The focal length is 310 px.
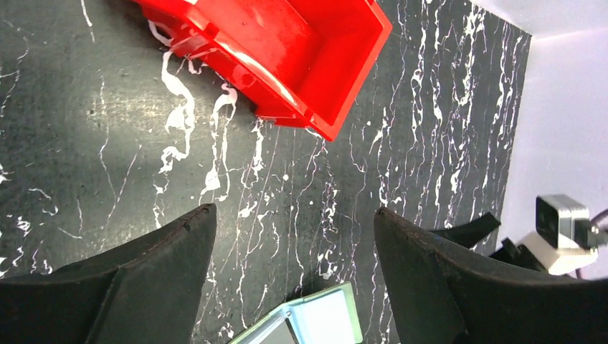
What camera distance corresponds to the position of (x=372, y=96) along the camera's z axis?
1.265ft

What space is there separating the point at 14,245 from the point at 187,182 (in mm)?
121

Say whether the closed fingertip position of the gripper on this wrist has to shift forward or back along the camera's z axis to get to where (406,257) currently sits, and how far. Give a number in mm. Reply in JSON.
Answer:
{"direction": "back", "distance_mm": 43}

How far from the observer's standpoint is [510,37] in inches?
22.94

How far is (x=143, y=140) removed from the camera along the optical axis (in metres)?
0.24

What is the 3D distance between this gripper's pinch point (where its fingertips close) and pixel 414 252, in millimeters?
64

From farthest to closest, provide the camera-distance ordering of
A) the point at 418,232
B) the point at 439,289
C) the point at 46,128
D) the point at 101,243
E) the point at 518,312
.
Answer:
the point at 101,243 > the point at 46,128 > the point at 418,232 > the point at 439,289 > the point at 518,312

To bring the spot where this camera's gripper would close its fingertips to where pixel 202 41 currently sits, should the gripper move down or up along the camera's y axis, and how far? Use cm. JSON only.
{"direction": "up", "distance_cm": 10.6}

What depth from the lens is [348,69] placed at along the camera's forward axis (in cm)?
27.1

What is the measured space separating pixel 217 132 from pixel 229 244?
11.0 cm

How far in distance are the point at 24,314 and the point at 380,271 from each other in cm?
45.9

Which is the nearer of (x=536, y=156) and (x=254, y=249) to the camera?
(x=254, y=249)

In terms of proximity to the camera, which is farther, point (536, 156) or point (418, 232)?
point (536, 156)

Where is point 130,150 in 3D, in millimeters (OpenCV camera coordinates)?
(-129, -19, 238)

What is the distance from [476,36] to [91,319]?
618 millimetres

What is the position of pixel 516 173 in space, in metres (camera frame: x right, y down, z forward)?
(0.497, -0.004, 0.699)

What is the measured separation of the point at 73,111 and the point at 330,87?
0.650ft

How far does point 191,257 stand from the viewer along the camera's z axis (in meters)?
0.12

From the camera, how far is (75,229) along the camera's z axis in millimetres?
225

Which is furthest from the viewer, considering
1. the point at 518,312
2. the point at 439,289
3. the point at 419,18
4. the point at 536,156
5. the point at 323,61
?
the point at 536,156

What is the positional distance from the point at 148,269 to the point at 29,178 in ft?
0.61

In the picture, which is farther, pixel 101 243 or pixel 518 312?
pixel 101 243

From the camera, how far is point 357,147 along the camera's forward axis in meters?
0.39

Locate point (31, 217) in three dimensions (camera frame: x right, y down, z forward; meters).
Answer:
(-0.182, 0.029, 0.209)

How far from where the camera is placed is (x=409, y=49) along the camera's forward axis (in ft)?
1.35

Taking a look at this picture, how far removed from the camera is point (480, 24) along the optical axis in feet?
1.67

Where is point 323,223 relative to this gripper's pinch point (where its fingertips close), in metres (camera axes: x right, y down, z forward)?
(0.032, 0.040, 0.223)
